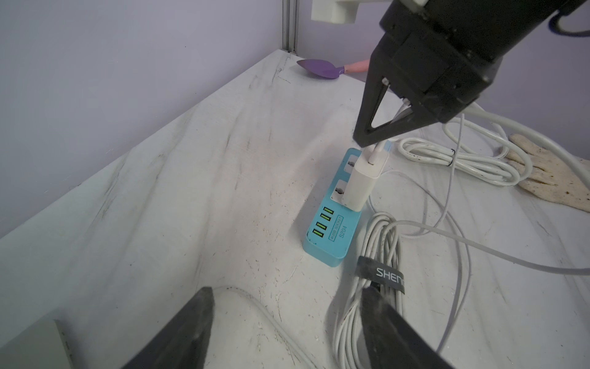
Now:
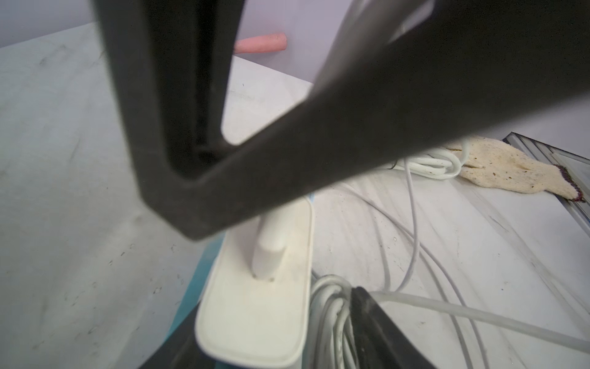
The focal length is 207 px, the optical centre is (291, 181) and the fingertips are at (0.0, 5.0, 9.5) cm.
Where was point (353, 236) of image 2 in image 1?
[406, 204]
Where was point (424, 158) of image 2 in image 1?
[481, 165]
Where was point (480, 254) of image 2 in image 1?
[507, 241]
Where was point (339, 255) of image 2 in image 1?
[394, 210]
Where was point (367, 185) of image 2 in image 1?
[427, 178]
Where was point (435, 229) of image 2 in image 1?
[473, 216]
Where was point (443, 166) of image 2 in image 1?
[499, 174]
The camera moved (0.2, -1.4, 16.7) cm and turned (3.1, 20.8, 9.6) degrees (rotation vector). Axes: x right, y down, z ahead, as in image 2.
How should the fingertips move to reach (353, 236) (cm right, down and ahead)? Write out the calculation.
Same point in image 1: (406, 204)
Lens distortion: small
With the camera's turn undone = (406, 204) rotated by (-3.1, -20.8, -9.6) degrees = (324, 201)
Parallax in y = 201 - 236 = -35 px
Pixels from centre = 201 - 181 = 20 px
Depth = (focal length * move down - pixels from centre * move ahead) / parallax = (207 * (-1.4) - 20 * 16.7) / (-35) = (-289.8 - 334) / (-35) = -623.8 / (-35) = 17.8 cm
Right of the camera ~ 5.3 cm
Down from the camera ~ 4.4 cm
From the fingertips = (right, down, depth) - fingertips = (5.3, 4.4, 17.8) - (0.0, 5.0, 9.5) = (5.3, -0.6, 8.3) cm
Between the fingers? no
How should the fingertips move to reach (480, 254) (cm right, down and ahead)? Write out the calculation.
Same point in image 1: (507, 241)
Lens distortion: small
With the camera's turn undone = (507, 241) rotated by (-3.1, -20.8, -9.6) degrees = (396, 214)
Parallax in x = 396 - 480 = -84 px
Pixels from centre = 396 - 291 = 105 px
Depth = (focal length * move right - pixels from centre * move ahead) / parallax = (207 * 0.2 - 105 * 16.7) / (-84) = (41.4 - 1753.5) / (-84) = -1712.1 / (-84) = 20.4 cm
Right of the camera ~ 18.7 cm
Down from the camera ~ 6.8 cm
From the fingertips = (right, down, depth) - fingertips = (18.7, 6.8, 20.4) - (0.0, 5.0, 9.5) = (18.7, 1.8, 10.9) cm
Between the fingers? no
